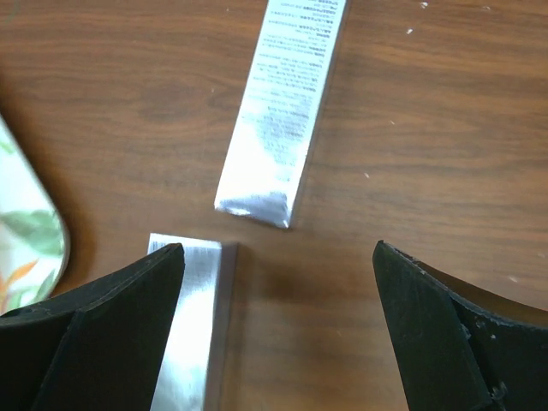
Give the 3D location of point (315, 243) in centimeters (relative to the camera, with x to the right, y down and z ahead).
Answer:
(2.2, 2.1, 21.5)

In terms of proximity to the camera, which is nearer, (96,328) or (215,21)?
(96,328)

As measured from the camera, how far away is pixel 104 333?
84 mm

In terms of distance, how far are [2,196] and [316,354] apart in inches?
9.66

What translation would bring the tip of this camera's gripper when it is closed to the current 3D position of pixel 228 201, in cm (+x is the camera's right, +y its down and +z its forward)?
(-2.7, -2.3, 3.5)

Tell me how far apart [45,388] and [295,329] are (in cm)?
16.3

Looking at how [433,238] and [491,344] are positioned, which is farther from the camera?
[433,238]

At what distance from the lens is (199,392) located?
18.3 centimetres

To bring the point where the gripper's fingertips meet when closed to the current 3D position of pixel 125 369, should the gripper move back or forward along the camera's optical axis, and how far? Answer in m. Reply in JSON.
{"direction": "back", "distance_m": 0.054}

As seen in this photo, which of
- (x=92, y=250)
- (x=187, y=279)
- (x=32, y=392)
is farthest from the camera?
(x=92, y=250)

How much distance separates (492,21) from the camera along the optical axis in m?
0.209

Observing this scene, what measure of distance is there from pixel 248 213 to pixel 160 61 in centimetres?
13.7

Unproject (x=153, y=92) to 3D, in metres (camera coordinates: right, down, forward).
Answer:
(-0.089, -0.083, 0.235)

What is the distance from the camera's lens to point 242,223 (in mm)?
222

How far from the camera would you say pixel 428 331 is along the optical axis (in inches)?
3.72

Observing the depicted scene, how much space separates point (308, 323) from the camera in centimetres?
21.2

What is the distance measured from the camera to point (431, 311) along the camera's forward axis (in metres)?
0.092

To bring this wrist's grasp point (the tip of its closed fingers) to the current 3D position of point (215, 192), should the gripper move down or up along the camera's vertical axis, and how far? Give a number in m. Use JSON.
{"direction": "up", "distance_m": 0.030}

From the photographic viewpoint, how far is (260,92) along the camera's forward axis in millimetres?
186

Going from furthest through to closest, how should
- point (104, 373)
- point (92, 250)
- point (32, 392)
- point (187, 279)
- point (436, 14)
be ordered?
point (92, 250) → point (436, 14) → point (187, 279) → point (104, 373) → point (32, 392)

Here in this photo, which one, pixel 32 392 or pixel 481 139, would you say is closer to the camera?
pixel 32 392

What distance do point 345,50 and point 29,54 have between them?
234 millimetres

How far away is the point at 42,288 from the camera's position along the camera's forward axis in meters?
0.228

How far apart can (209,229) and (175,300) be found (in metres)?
0.089

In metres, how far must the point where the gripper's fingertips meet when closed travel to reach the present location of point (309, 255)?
0.069

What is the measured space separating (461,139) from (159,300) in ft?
0.633

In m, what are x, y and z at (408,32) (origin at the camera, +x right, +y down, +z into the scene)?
(0.082, -0.115, 0.215)
